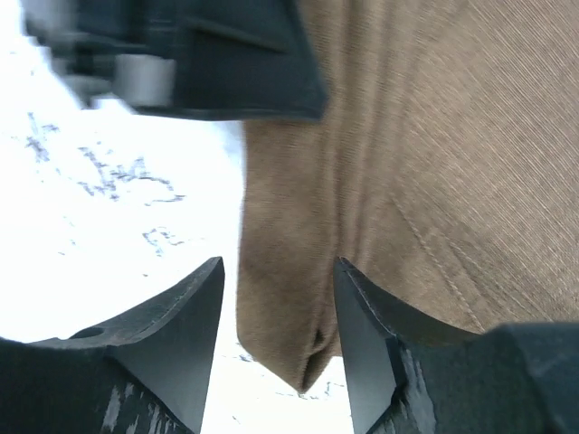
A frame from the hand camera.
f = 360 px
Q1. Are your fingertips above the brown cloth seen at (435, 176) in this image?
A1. no

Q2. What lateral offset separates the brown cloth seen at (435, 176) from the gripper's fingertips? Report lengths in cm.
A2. 7.3 centimeters right

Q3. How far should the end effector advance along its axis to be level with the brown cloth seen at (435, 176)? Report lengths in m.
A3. 0.040 meters

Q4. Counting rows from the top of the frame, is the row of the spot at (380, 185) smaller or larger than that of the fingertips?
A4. smaller

